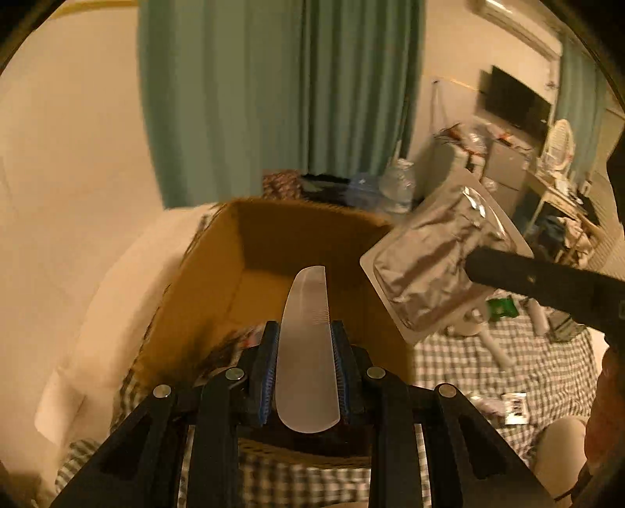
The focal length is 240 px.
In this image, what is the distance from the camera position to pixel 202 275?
261 mm

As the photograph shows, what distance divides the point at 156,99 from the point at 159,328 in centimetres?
62.6

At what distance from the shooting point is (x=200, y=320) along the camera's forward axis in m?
0.261

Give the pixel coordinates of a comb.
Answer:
(306,352)

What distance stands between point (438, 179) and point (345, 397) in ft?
6.054

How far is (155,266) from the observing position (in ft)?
1.310

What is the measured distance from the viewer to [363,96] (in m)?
1.483

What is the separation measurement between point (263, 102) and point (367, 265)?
130.0 cm

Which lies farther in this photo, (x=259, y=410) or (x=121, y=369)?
(x=121, y=369)

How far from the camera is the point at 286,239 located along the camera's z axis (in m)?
0.337

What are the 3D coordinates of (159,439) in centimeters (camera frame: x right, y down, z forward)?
(-4.0, 4.7, 4.3)

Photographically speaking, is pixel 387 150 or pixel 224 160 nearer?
pixel 224 160

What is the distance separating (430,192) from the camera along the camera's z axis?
1.640 meters

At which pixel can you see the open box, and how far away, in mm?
(219,273), 301 mm

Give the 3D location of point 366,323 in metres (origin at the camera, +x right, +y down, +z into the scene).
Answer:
(0.083, 0.078, 0.315)

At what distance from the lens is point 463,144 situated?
3.987 ft

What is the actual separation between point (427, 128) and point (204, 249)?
6.333 ft

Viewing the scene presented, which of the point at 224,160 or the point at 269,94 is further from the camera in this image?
the point at 269,94

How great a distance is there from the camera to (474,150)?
1185mm
